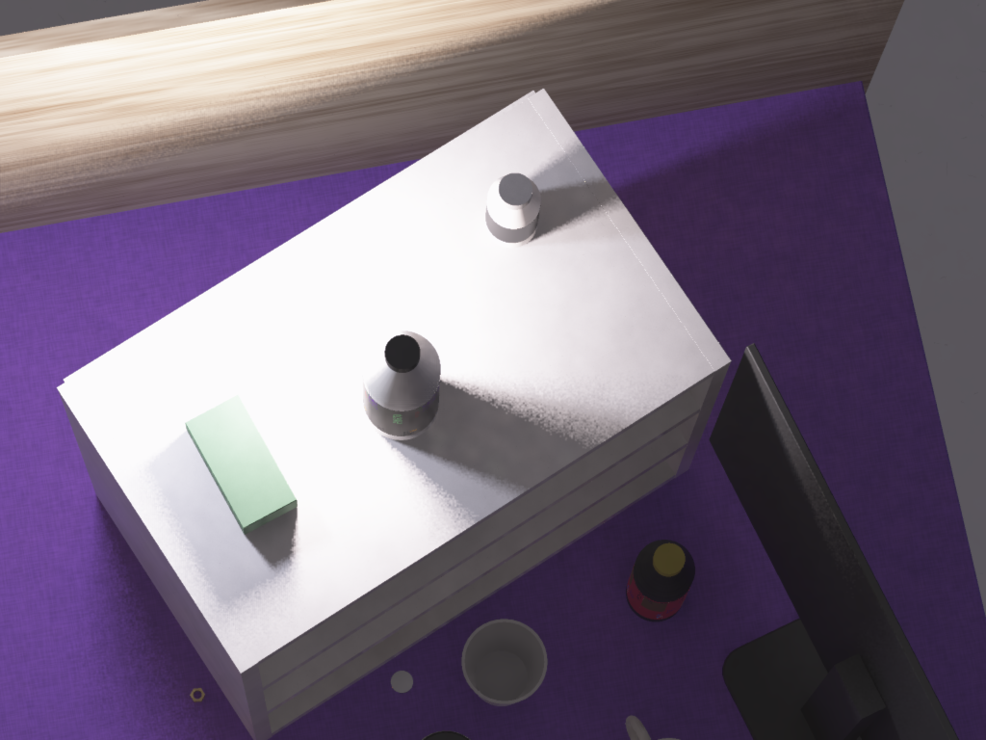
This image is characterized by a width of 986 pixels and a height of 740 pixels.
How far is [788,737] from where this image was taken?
11.548ft

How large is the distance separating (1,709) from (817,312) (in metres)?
0.915

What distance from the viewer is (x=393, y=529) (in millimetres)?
3116

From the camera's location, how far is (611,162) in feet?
12.039

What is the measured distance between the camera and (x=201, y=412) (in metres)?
3.136

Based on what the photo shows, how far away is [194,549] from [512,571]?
52.2cm

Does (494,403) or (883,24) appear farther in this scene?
(883,24)

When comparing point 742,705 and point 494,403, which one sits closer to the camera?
point 494,403

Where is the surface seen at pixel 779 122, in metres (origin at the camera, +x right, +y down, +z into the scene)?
(0.296, -0.256, 3.686)

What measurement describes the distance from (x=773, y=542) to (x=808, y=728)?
21.5 cm

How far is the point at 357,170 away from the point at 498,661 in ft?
1.737

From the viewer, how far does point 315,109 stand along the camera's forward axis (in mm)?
3443

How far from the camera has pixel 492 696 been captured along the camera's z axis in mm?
3527

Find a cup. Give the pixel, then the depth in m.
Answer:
(504, 662), 3.535 m

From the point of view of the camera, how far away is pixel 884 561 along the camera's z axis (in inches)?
140.81

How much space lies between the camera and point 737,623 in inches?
140.01

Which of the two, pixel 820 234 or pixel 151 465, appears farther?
pixel 820 234

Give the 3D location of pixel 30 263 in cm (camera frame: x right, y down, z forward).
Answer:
(-47.1, -10.8, 362.4)
